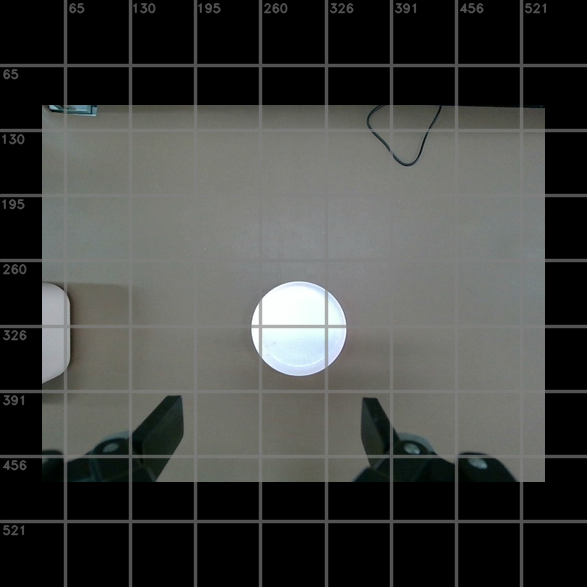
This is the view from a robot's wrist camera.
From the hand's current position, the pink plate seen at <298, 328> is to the right.
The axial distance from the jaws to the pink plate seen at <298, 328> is 44 cm.
